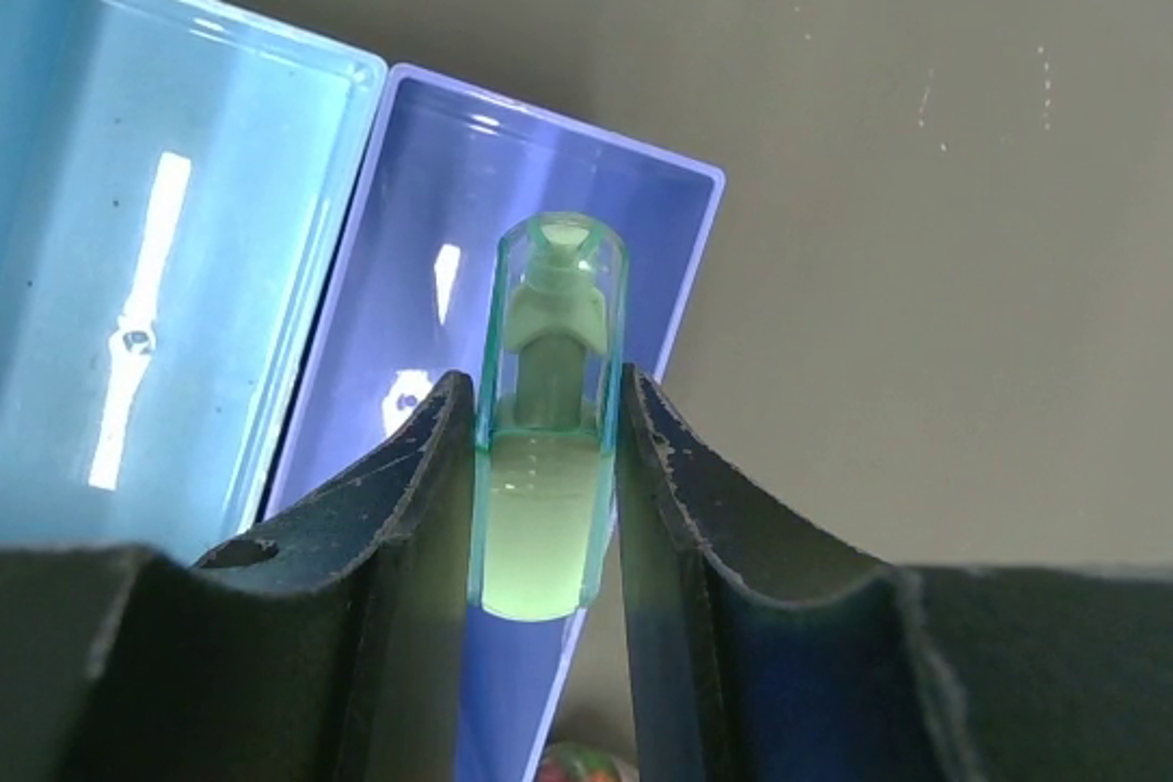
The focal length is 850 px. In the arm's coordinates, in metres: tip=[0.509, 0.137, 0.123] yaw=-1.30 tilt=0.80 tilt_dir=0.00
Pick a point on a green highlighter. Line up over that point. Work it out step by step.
Green highlighter: at (551, 312)
Going straight down, the gripper lands at: (548, 385)
Offset right in the picture ≈ -0.002 m
Offset up in the picture ≈ 0.015 m
Picture right, in the arm's axes = (cos(yaw), sin(yaw)) = (cos(-1.30), sin(-1.30)) = (0.267, -0.964)
Picture up, in the arm's axes = (-sin(yaw), cos(yaw)) = (0.964, 0.267)
Move = offset right * picture right + offset up * picture up = -0.002 * (0.267, -0.964) + 0.015 * (0.964, 0.267) = (0.014, 0.006) m
Goal = tip + move = (0.509, 0.137) + (0.014, 0.006) = (0.523, 0.143) m
Distance to move = sqrt(0.014^2 + 0.006^2) = 0.015 m
Lined up already (within 0.02 m)? 0.015 < 0.02, so yes
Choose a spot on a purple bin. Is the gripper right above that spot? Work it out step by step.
Purple bin: at (422, 208)
Going straight down, the gripper lands at: (548, 385)
Offset right in the picture ≈ -0.011 m
Offset up in the picture ≈ 0.028 m
Picture right, in the arm's axes = (cos(yaw), sin(yaw)) = (cos(-1.30), sin(-1.30)) = (0.267, -0.964)
Picture up, in the arm's axes = (-sin(yaw), cos(yaw)) = (0.964, 0.267)
Move = offset right * picture right + offset up * picture up = -0.011 * (0.267, -0.964) + 0.028 * (0.964, 0.267) = (0.024, 0.018) m
Goal = tip + move = (0.509, 0.137) + (0.024, 0.018) = (0.533, 0.155) m
Distance to move = sqrt(0.024^2 + 0.018^2) = 0.030 m
Lined up (within 0.02 m)? 0.030 >= 0.02, so no
